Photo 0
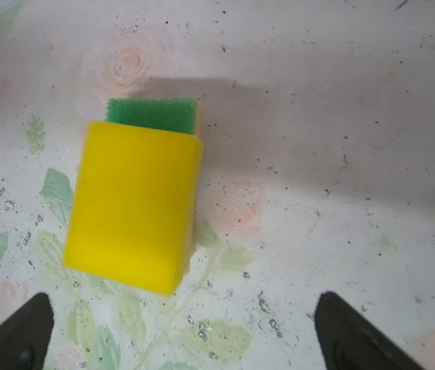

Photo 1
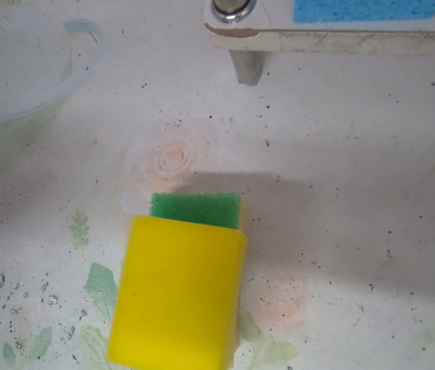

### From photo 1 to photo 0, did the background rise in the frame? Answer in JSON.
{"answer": "yes"}

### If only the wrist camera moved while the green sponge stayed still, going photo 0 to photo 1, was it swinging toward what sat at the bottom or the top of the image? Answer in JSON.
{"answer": "the top"}

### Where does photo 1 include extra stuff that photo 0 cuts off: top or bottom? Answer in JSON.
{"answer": "top"}

